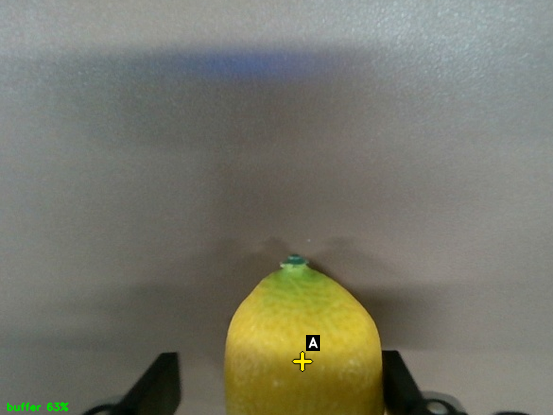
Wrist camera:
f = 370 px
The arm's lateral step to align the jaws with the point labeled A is 1.0 centimeters right.
